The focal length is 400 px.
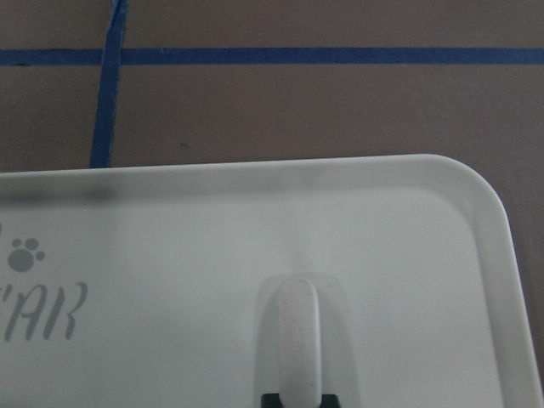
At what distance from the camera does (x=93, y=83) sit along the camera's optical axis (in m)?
0.204

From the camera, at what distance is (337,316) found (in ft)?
0.563

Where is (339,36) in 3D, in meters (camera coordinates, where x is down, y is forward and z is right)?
(-0.092, 0.213, 0.036)

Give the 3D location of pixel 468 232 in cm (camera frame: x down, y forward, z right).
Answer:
(1.2, 18.2, 9.0)

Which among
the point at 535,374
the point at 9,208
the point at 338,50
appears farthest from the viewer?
the point at 338,50

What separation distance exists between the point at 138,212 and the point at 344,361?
0.113m

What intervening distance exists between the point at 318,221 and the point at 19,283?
136mm

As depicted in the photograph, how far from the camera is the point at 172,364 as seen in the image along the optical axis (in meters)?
0.166

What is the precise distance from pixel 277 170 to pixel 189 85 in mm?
67

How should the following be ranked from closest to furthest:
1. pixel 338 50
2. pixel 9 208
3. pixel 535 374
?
pixel 535 374
pixel 9 208
pixel 338 50

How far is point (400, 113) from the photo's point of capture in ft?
0.657

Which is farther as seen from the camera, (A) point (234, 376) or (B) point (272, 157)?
(B) point (272, 157)

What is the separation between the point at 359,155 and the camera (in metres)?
0.194

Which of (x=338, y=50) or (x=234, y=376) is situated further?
(x=338, y=50)

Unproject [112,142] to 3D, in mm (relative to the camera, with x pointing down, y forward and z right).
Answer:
(-32, 195, -79)

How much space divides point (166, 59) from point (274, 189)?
9.2 centimetres

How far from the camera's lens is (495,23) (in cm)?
21.5

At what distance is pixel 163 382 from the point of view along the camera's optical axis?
0.164m

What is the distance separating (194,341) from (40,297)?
71 millimetres

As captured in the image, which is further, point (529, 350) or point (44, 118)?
point (44, 118)

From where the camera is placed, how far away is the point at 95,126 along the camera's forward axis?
19.7cm

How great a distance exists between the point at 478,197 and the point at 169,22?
7.13 inches

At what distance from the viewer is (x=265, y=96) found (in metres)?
0.202
